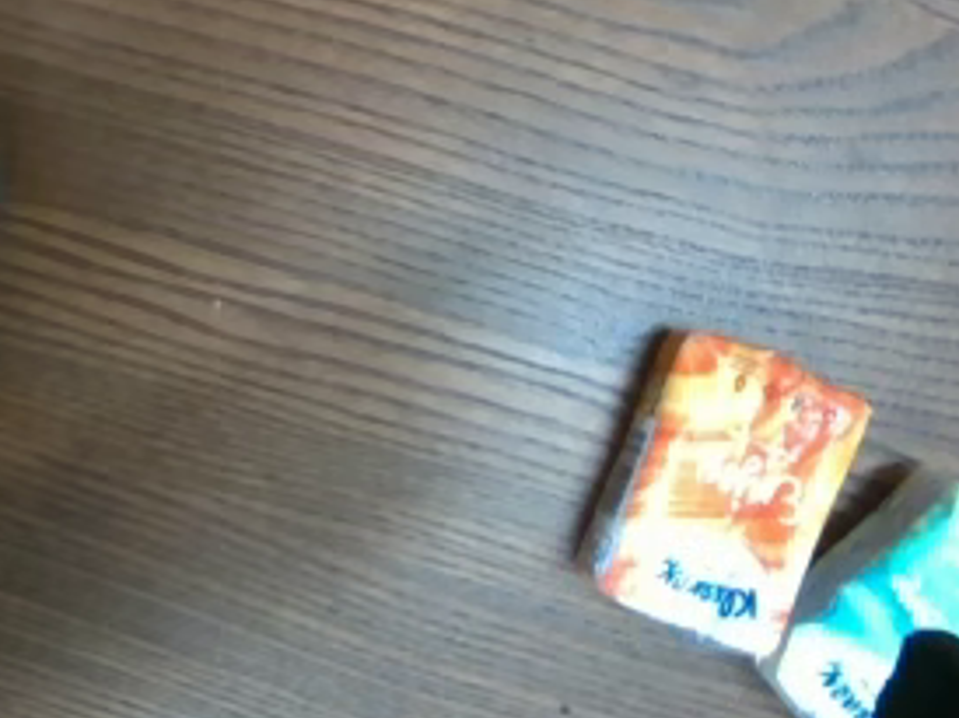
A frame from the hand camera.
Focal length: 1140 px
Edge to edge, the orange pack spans 5.6 centimeters.
